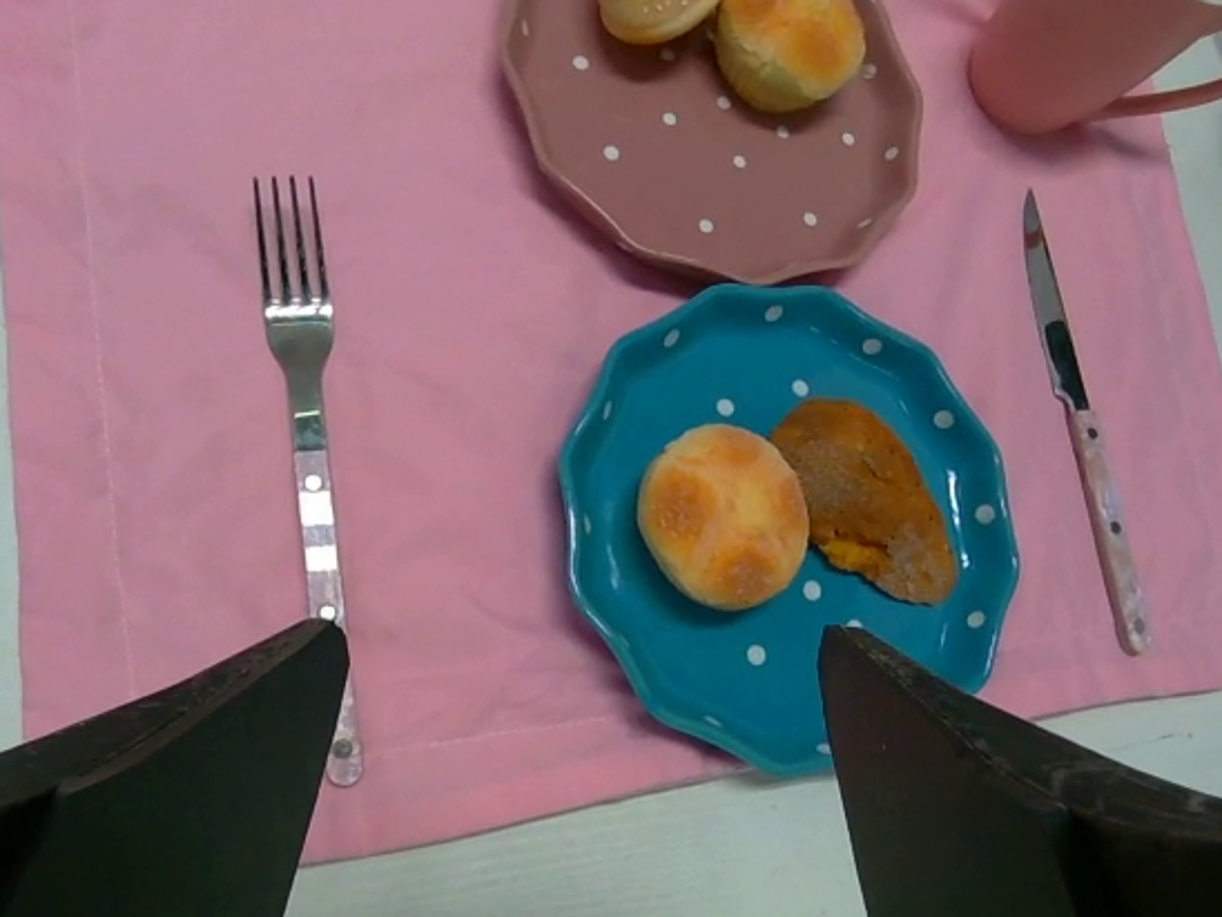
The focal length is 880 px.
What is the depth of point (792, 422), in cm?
35.5
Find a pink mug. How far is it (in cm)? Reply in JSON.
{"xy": [1055, 65], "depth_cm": 40.1}
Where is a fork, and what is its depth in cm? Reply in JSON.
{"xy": [297, 311], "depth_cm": 32.1}
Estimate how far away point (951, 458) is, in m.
0.379
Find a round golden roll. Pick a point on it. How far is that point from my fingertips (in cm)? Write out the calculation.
Where the fingertips would meet: pixel (578, 642), depth ≈ 14.9 cm
Round golden roll: pixel (723, 523), depth ≈ 30.7 cm
Forward = object depth - fingertip depth = 30.7 - 14.9 = 15.8 cm
Right of the fingertips ≈ 4.5 cm
Down from the fingertips ≈ -2.4 cm
Straight-line distance = sqrt(forward^2 + right^2 + down^2) = sqrt(15.8^2 + 4.5^2 + (-2.4)^2) = 16.6 cm
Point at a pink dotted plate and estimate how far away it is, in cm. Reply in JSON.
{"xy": [712, 188], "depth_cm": 37.8}
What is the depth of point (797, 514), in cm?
32.3
